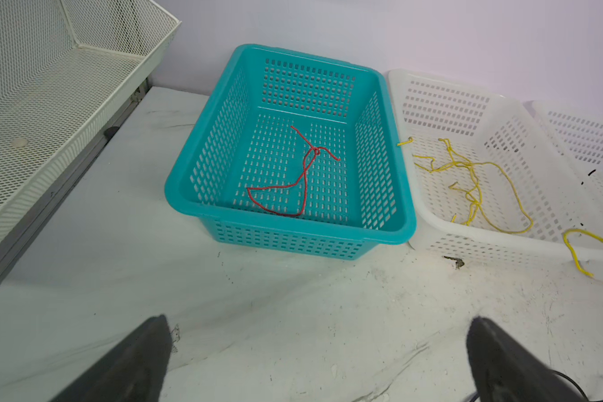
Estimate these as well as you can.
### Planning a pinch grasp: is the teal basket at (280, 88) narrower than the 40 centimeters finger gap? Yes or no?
Yes

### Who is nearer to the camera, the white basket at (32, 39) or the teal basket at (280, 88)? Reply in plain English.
The white basket is nearer the lens.

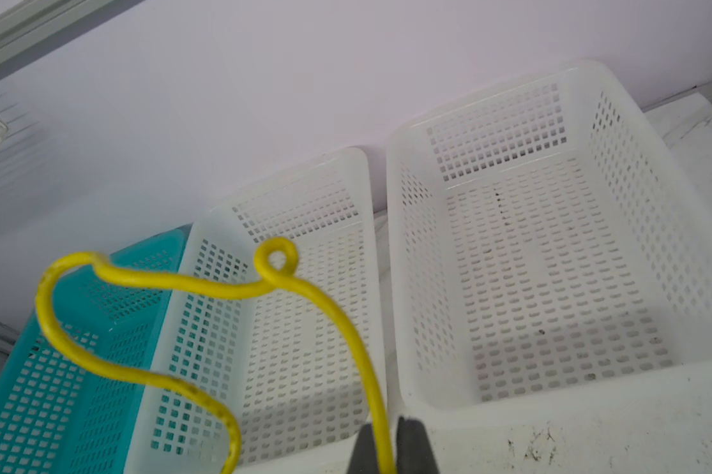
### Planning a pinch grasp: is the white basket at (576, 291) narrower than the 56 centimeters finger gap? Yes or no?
Yes

